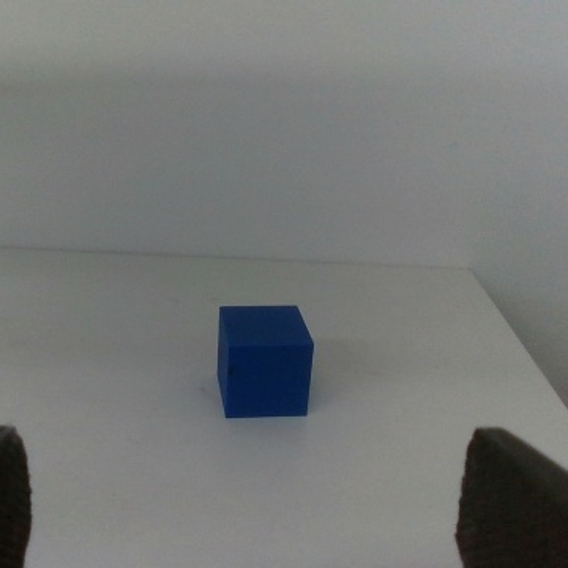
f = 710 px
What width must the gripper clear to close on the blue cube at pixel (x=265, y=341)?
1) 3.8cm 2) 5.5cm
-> 2
